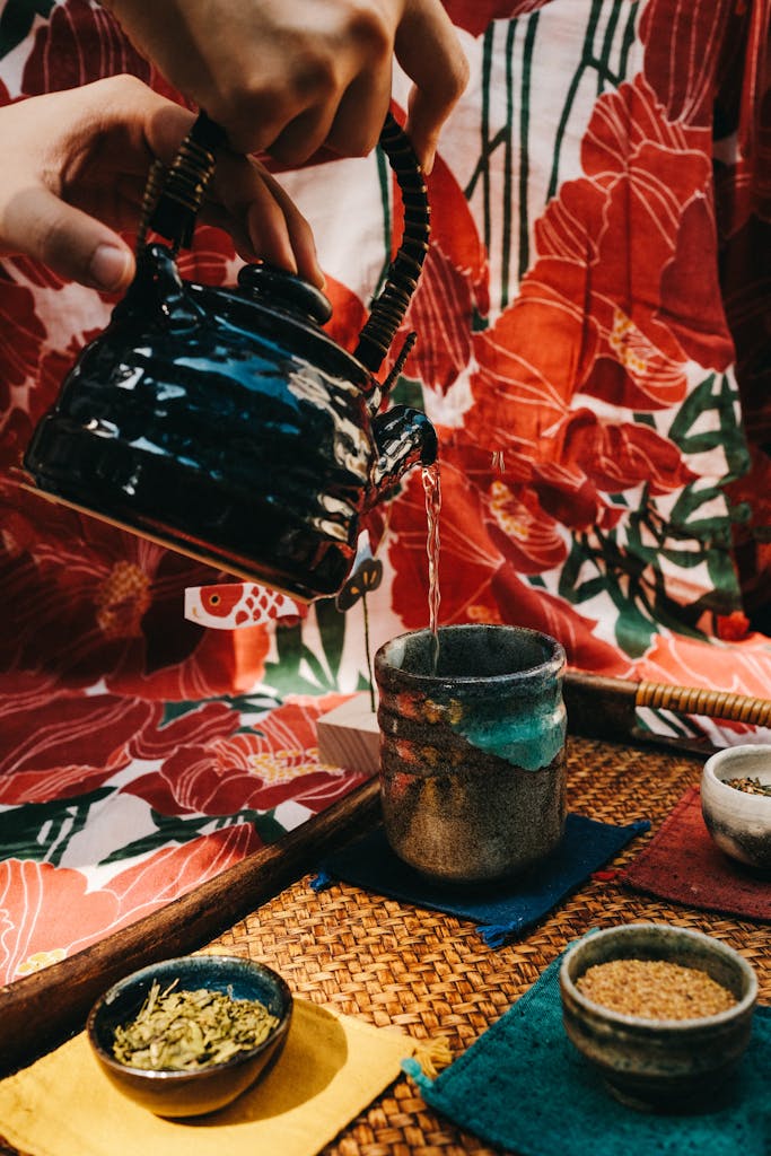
Measure how far point (675, 965) and the small ceramic bowl near (206, 1077) are from each other.
a: 59 mm
b: 176 mm
c: 85 mm
d: 122 mm

b

depth of the glazed stoneware cup near (472, 750) relative to the bowl of dried leaves near (190, 1031), how much more
a: 22 mm
b: 44 mm
c: 86 mm
d: 11 mm

c

Need depth of the blue cloth napkin near (489, 899) from the camera.
a: 669 mm
b: 981 mm
c: 1438 mm

a

Looking at this photo, what's the depth of the small ceramic bowl near (206, 1077)?
a: 523 mm
b: 306 mm

a

Is the black ceramic teapot nearer than 700 mm to the camera or not?
a: Yes
b: No

a

How far does the camera sit from point (675, 965)?
a: 872 mm
b: 567 mm

b

